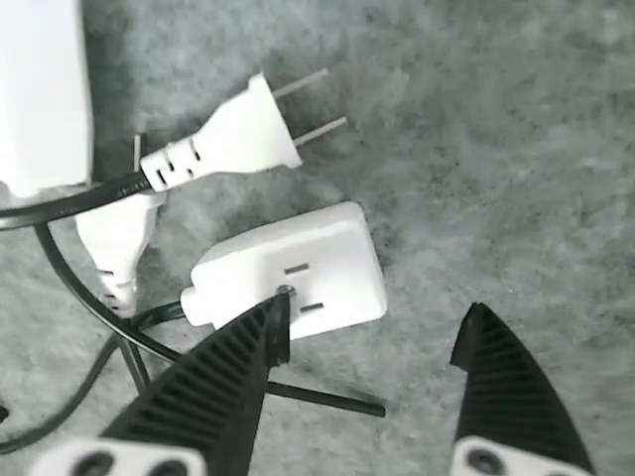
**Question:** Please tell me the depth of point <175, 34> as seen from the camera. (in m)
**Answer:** 0.117 meters

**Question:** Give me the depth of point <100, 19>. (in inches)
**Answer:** 4.6 inches

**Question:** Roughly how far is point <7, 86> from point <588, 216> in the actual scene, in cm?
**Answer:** 14.8 centimeters

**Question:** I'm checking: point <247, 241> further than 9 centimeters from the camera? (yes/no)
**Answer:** yes

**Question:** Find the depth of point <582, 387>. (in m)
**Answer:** 0.148 meters

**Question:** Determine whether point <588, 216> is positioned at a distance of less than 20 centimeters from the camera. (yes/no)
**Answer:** yes

